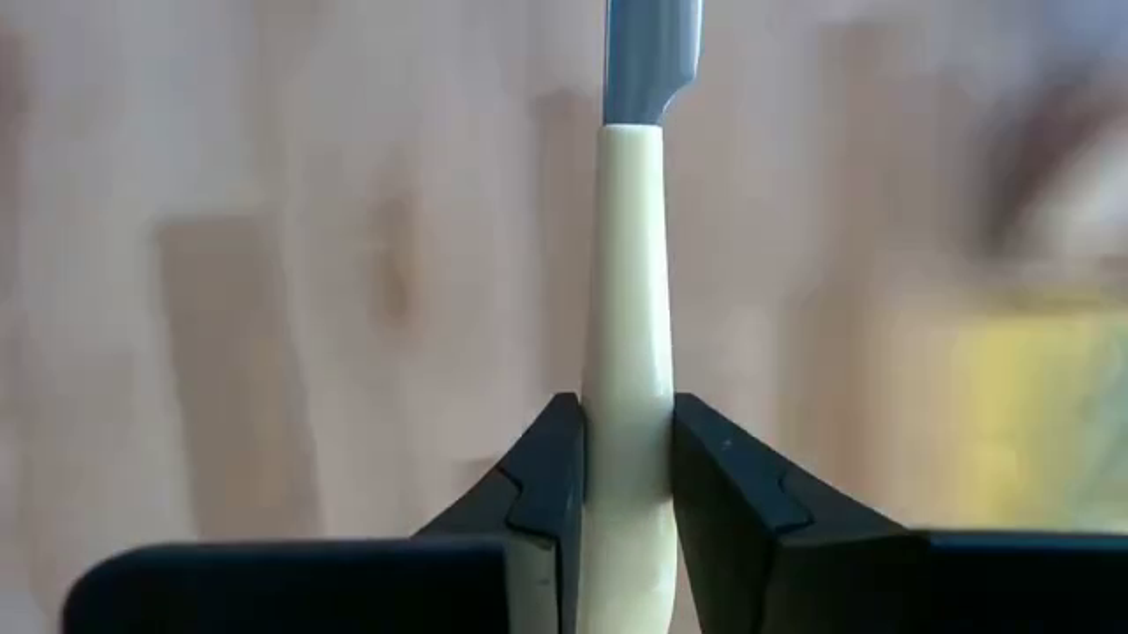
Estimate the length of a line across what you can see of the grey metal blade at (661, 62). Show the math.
Physical span ≈ 1.5 cm
Edges: (604, 61), (696, 63)
Span in the image = √((696 - 604)² + (63 - 61)²) = 92 px
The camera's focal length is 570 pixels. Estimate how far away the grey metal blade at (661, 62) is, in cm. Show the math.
Depth = focal length × physical span / span in the image = 570 × 1.5 / 92 = 9.3 cm
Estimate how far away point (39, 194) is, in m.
0.181
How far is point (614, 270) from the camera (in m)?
0.094
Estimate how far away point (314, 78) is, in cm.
19.4
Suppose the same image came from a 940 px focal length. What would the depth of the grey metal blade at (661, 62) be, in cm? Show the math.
Depth = focal length × physical span / span in the image = 940 × 1.5 / 92 = 15.3 cm
